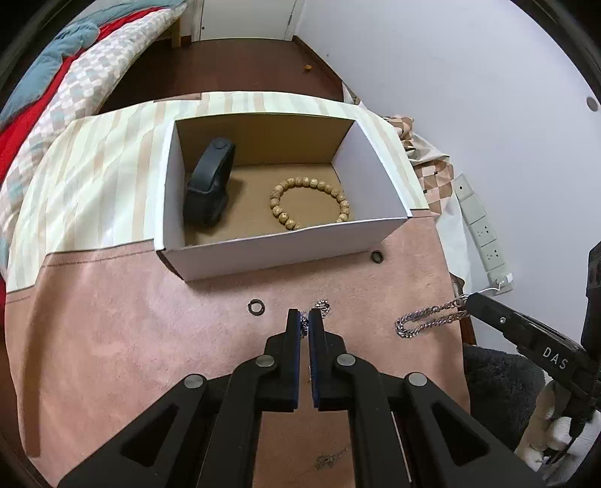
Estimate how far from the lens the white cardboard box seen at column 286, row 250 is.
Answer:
16.2 cm
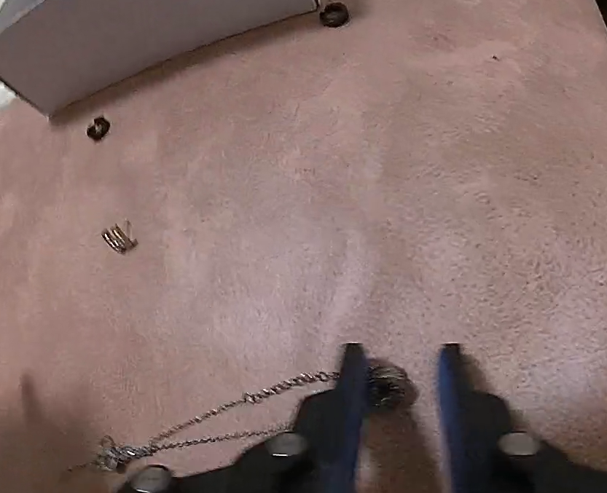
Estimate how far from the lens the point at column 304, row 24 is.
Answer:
19.0 cm
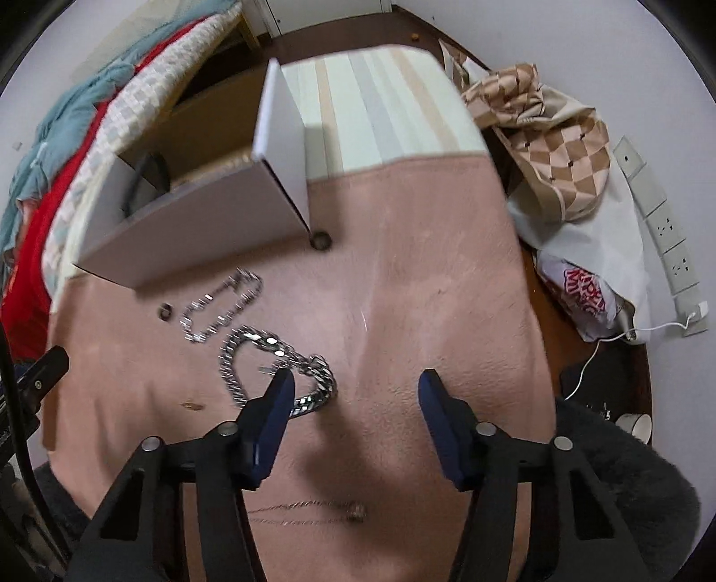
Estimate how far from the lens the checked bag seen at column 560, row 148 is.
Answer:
39.0 cm
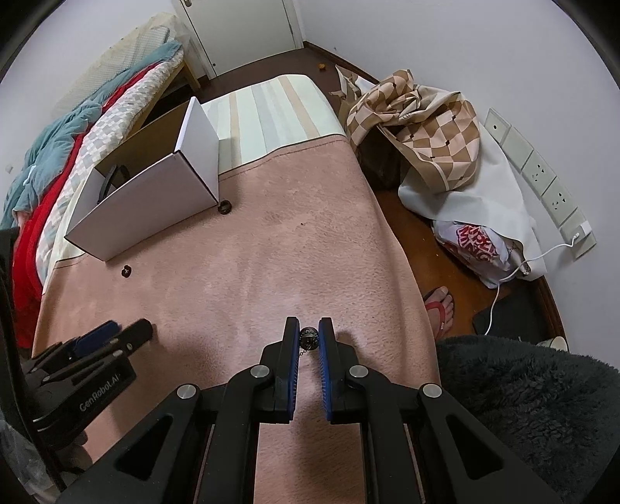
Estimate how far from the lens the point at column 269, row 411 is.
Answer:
6.1 cm
